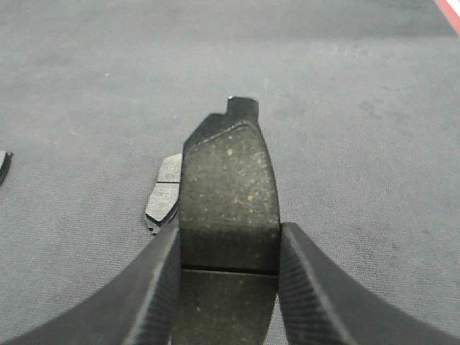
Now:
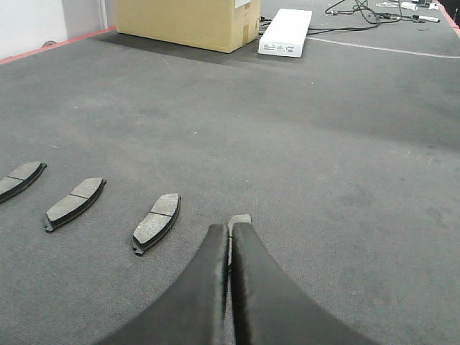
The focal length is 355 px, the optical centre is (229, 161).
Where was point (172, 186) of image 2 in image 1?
[91, 141]
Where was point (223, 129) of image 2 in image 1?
[139, 64]
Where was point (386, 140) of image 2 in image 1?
[312, 40]
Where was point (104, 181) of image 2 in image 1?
[10, 153]
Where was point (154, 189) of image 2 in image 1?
[72, 149]
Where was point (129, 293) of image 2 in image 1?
[64, 270]
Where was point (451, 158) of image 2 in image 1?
[377, 46]
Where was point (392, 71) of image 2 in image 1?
out of view
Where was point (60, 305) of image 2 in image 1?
out of view
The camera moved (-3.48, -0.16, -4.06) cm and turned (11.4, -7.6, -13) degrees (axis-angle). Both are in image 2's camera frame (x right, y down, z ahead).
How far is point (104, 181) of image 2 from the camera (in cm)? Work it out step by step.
In image 1: (10, 153)
Lens distortion: small
Corrected for the turn = (10, 153) rotated by (-11.4, 7.6, 13) degrees = (69, 181)
Parallax in x = 69 - 104 = -35 px
Pixels from centre = 69 - 229 = -160 px
Depth = (focal length * move right - pixels from centre * move ahead) / parallax = (355 * (-3.48) - (-160) * (-4.06)) / (-35) = (-1235.4 - 649.6) / (-35) = -1885 / (-35) = 53.9 cm
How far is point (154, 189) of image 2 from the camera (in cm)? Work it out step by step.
In image 1: (72, 149)
Lens distortion: small
Corrected for the turn = (72, 149) rotated by (-11.4, 7.6, 13) degrees = (123, 190)
Parallax in x = 123 - 154 = -31 px
Pixels from centre = 123 - 229 = -106 px
Depth = (focal length * move right - pixels from centre * move ahead) / parallax = (355 * (-3.48) - (-106) * (-4.06)) / (-31) = (-1235.4 - 430.36) / (-31) = -1665.76 / (-31) = 53.7 cm
